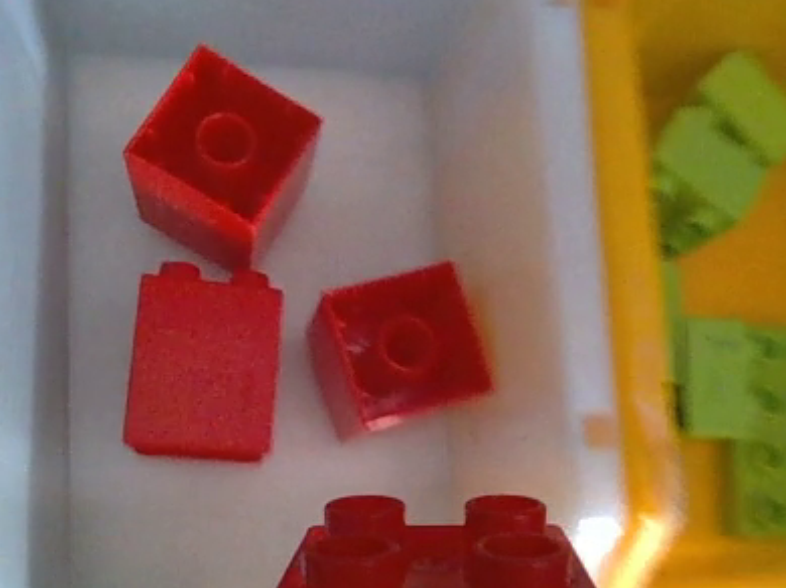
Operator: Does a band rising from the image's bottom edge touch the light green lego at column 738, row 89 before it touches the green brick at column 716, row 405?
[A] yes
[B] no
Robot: [B] no
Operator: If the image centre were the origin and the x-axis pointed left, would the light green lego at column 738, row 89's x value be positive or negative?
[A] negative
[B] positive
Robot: [A] negative
